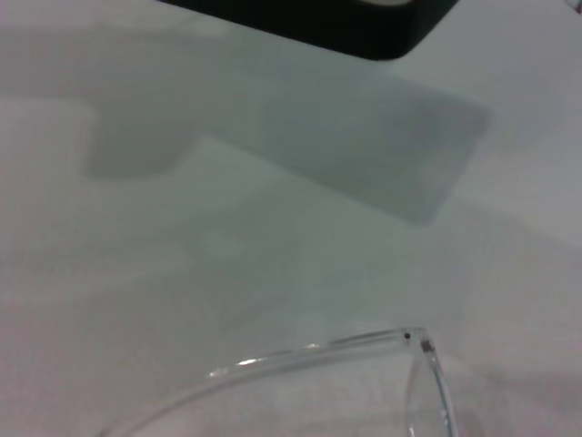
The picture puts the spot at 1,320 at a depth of 27.1 cm.
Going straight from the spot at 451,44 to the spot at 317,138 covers 13.9 cm.
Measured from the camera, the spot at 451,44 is 40.4 cm away.
